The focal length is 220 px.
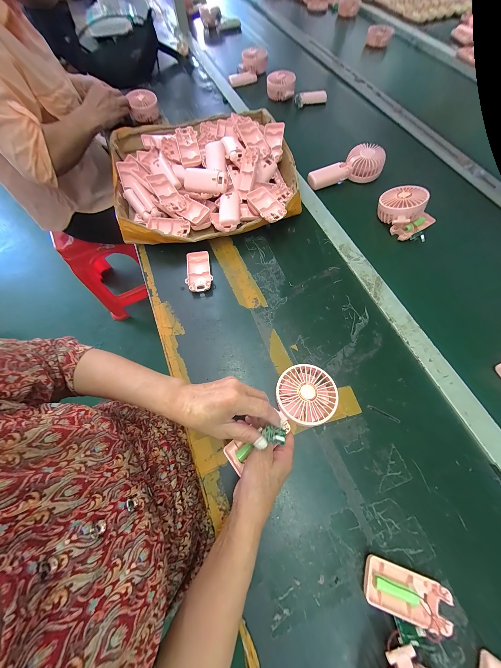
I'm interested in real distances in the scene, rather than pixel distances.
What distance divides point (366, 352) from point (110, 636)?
0.422m

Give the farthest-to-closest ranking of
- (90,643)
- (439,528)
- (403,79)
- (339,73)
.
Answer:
(403,79)
(339,73)
(439,528)
(90,643)

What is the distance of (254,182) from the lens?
474 millimetres

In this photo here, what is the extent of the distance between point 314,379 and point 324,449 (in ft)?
0.346

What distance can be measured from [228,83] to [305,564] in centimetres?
125.2

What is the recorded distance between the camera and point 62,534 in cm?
17.3

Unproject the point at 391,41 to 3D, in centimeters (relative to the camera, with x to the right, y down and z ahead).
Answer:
(55.3, -114.7, 86.5)

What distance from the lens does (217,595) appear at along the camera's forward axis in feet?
0.715

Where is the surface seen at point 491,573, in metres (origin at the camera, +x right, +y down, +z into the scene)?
(0.298, 0.297, 0.273)

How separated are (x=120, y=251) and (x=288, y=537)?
1099 mm

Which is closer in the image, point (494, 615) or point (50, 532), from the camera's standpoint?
point (50, 532)

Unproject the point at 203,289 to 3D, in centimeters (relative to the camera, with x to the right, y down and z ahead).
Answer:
(-9.4, -9.0, 44.1)

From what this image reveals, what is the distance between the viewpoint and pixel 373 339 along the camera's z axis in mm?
395

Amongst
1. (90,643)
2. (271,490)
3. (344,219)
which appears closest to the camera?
(90,643)

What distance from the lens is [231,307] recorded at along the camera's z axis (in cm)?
42.7

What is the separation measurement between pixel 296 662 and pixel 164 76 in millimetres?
1568

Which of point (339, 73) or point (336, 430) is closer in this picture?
point (336, 430)

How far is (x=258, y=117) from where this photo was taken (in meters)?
0.611

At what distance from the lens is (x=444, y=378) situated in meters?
0.360

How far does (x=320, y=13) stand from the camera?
110.8 cm

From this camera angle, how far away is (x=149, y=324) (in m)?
1.331

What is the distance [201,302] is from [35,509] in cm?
34.2

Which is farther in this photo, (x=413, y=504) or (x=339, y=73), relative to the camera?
(x=339, y=73)
